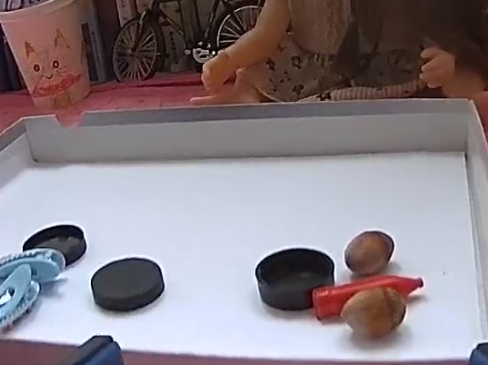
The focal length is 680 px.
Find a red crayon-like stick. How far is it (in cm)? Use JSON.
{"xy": [327, 297], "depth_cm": 27.2}
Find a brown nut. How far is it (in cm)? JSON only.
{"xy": [373, 313], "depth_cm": 25.5}
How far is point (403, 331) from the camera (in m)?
0.262
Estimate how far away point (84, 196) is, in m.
0.393
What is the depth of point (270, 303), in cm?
28.3
